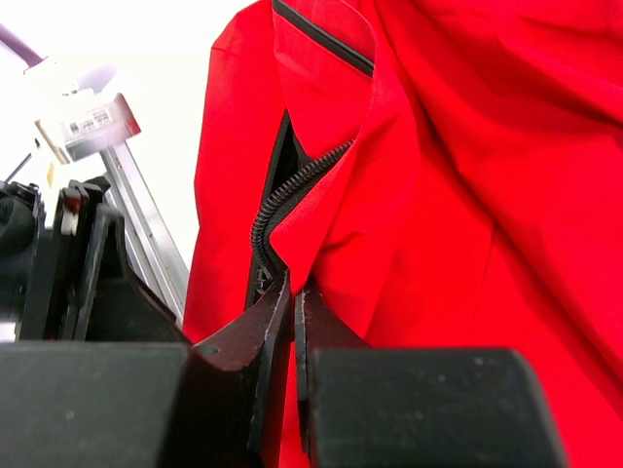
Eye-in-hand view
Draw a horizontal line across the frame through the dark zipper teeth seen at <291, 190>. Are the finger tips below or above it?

The finger tips appear below the dark zipper teeth seen at <291, 190> in the frame.

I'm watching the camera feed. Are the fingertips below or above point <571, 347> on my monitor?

The fingertips appear above point <571, 347> in the picture.

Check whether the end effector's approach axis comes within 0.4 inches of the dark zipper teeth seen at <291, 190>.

no

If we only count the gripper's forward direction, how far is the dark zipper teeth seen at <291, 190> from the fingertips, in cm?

About 2.9 centimetres, forward only.

